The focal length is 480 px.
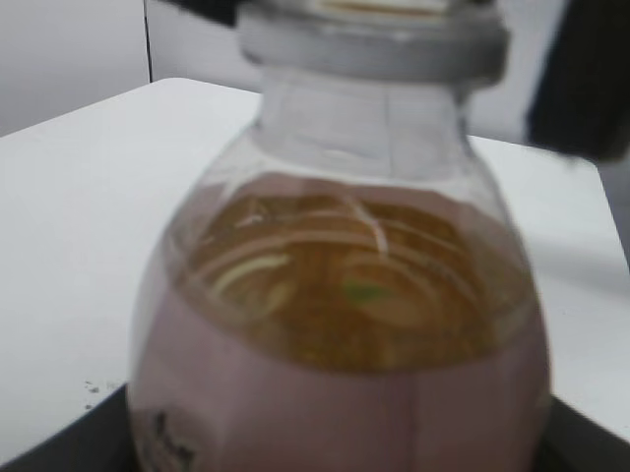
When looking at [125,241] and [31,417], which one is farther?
[125,241]

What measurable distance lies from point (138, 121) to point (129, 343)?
1.179 feet

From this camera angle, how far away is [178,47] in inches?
28.51

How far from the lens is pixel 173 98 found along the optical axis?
64.1 cm

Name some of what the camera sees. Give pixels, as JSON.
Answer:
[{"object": "bottle", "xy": [335, 324]}, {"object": "cap", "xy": [374, 44]}]

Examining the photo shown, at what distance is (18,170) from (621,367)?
49.3cm

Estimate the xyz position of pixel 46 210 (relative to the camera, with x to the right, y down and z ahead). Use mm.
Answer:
(-214, -7, 390)

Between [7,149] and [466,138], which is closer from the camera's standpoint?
[7,149]

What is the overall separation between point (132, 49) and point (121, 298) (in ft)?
1.745

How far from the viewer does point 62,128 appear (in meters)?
0.529

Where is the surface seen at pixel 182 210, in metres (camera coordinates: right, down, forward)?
(-0.110, -0.007, 0.403)

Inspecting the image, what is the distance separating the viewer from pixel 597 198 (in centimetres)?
48.4

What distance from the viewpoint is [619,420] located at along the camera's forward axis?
0.259 meters

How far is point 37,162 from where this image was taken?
1.498 ft

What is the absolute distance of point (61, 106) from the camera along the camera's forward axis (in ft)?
2.145

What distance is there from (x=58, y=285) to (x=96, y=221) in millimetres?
78

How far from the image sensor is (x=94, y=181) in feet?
1.431

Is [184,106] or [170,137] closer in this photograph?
[170,137]
